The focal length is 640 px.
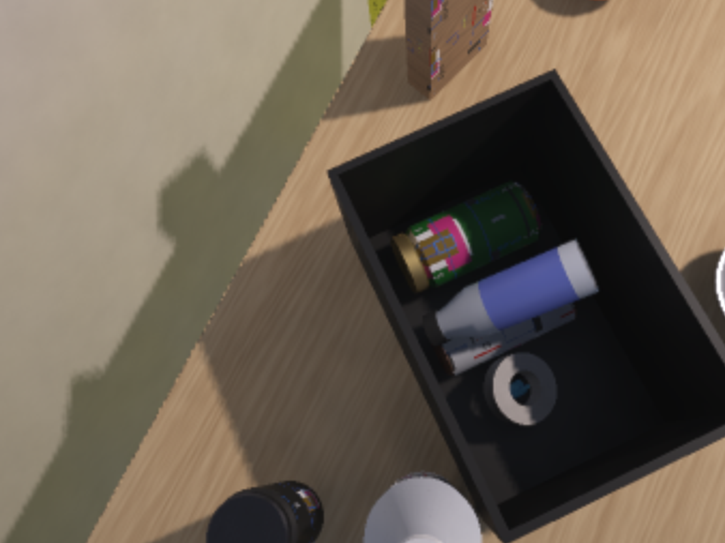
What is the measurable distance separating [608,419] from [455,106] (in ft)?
1.180

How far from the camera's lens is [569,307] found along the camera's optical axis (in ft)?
1.890

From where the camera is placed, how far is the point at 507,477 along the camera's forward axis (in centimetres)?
58.5

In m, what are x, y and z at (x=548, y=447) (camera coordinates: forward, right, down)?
(0.589, 0.174, 0.164)

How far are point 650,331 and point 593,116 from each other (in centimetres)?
26.2

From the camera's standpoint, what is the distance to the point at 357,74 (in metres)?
0.720

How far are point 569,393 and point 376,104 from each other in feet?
1.201

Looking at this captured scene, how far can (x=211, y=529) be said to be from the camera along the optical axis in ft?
1.489

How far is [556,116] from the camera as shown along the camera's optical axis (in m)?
0.528

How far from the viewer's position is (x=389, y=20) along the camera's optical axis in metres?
0.735

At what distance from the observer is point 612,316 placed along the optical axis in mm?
598

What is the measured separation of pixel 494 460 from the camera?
23.23 inches

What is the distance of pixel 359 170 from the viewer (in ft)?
1.678

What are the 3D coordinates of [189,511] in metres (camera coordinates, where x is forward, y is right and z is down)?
(0.607, -0.162, 0.227)

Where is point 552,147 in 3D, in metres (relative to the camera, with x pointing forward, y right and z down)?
(0.563, 0.168, -0.110)

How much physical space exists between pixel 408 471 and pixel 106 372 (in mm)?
548

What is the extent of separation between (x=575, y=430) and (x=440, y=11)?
402 millimetres
